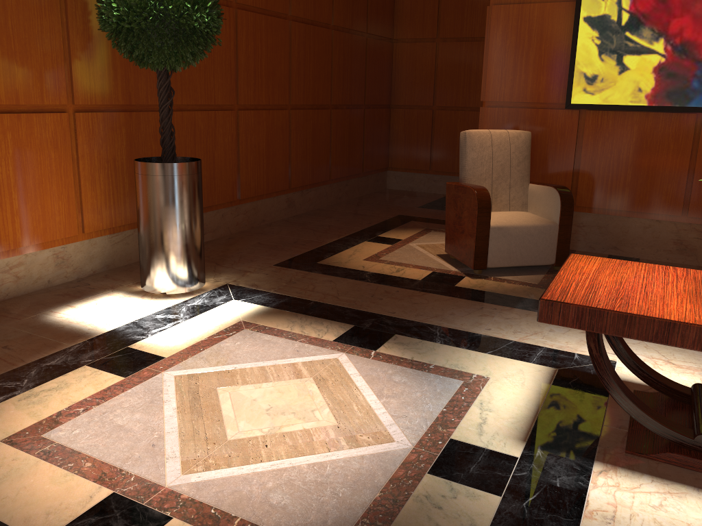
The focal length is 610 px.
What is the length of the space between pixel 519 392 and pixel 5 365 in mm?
2217

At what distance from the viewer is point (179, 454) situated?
80.1 inches

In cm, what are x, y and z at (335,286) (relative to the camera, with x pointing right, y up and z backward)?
(-10, -31, -387)

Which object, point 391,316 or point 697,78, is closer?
point 391,316

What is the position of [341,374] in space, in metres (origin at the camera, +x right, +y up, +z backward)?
(-0.04, -0.59, -2.64)

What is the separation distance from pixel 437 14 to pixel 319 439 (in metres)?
6.25

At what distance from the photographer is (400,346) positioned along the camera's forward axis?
2.96 meters

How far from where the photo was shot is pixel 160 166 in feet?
11.4

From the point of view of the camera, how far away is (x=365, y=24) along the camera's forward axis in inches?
270

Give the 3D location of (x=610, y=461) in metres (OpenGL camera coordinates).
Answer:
(0.88, -0.75, -2.06)

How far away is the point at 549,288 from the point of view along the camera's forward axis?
215cm

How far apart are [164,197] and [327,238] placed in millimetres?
1904

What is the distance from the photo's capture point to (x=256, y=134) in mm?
5324

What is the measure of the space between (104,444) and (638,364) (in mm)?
2031

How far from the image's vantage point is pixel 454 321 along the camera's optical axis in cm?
331

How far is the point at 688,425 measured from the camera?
2209 mm

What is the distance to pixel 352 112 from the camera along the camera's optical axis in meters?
6.85

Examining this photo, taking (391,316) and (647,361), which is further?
(391,316)

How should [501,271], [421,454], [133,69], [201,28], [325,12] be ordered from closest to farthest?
[421,454] → [201,28] → [133,69] → [501,271] → [325,12]

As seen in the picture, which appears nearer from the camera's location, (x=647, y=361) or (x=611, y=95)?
(x=647, y=361)

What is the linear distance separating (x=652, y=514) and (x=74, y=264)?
11.2ft

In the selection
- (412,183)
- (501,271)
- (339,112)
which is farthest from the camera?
(412,183)

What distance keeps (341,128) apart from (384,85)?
1.19m
